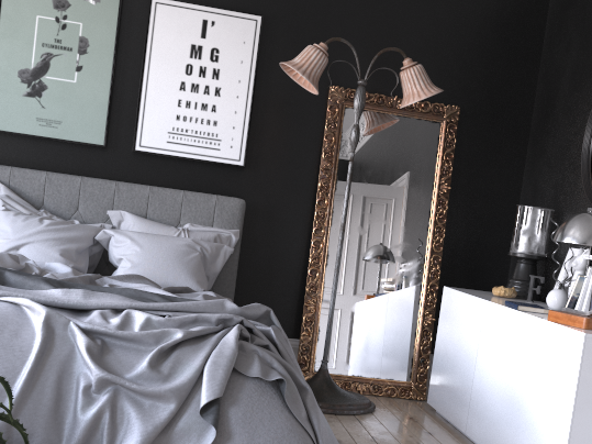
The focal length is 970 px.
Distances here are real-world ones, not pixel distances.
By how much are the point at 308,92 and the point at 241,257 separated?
128 cm

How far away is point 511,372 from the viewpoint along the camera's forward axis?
17.2ft

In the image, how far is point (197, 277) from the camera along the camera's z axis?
6.34 meters

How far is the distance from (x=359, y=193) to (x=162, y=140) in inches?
57.2

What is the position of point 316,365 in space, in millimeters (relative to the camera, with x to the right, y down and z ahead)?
(150, 1039, 7016)

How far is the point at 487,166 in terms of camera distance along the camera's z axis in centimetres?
734

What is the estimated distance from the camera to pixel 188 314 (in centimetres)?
470

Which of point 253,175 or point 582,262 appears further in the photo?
point 253,175

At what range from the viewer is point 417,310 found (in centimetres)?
714

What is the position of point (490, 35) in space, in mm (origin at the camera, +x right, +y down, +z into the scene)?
(1448, -1379, 7318)

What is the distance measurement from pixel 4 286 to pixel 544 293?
11.9 ft

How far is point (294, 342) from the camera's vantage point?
7183 mm

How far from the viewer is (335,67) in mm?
7179

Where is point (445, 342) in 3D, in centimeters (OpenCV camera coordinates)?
(102, 82, 655)

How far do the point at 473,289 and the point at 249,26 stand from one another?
8.31 feet

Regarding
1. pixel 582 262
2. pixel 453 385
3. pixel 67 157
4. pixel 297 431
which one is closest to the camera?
pixel 297 431

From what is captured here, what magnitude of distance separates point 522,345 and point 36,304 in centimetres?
250

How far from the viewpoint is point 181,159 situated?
7.06 m

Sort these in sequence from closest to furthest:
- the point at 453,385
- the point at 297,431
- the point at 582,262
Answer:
the point at 297,431 → the point at 582,262 → the point at 453,385

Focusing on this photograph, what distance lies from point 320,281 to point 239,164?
1.01 metres

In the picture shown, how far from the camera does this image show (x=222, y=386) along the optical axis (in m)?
4.26

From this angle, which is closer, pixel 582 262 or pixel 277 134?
pixel 582 262

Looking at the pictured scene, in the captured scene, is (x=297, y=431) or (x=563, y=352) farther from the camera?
(x=563, y=352)
